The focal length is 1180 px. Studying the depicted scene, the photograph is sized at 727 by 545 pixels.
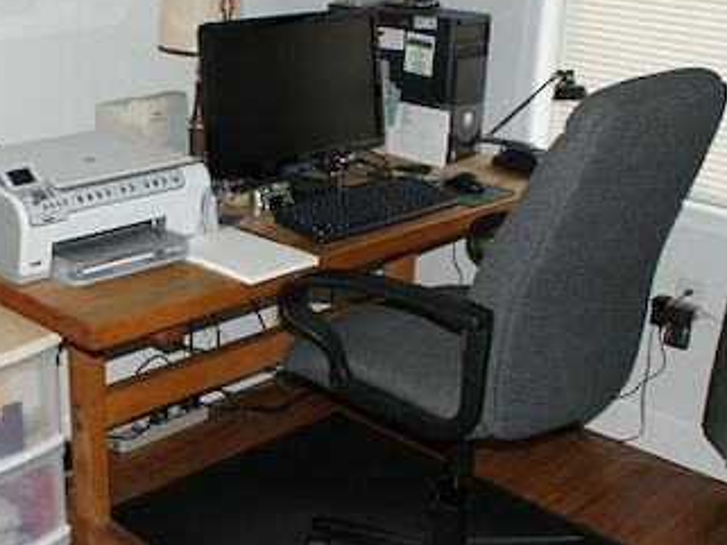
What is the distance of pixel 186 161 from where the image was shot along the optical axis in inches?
98.1

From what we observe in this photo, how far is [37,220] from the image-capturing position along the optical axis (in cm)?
221

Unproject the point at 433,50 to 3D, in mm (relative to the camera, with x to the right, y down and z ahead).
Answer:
(178, -576, 3147)

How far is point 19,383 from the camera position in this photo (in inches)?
87.7

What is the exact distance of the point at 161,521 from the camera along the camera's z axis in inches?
112

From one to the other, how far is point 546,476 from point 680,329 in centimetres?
52

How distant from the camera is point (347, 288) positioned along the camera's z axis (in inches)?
87.3

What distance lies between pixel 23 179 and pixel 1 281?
21 centimetres

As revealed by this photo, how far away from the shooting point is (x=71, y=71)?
9.40 ft

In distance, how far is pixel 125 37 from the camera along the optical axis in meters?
2.96

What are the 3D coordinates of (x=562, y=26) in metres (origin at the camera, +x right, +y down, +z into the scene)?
(0.54, -0.67, 3.34)

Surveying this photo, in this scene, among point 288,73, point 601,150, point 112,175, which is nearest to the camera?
point 601,150

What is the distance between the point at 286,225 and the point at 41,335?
2.04 feet

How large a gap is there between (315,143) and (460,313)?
3.20ft

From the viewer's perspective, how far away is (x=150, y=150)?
253 centimetres

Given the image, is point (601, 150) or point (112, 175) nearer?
point (601, 150)

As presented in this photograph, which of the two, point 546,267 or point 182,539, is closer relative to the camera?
point 546,267

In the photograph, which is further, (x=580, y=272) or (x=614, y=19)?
(x=614, y=19)

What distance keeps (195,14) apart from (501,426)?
4.08ft

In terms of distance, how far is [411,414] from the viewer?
226 cm

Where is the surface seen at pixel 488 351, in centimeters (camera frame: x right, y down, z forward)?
(22, 14, 212)

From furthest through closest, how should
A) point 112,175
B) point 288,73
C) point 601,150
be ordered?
1. point 288,73
2. point 112,175
3. point 601,150

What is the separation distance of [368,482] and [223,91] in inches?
42.8
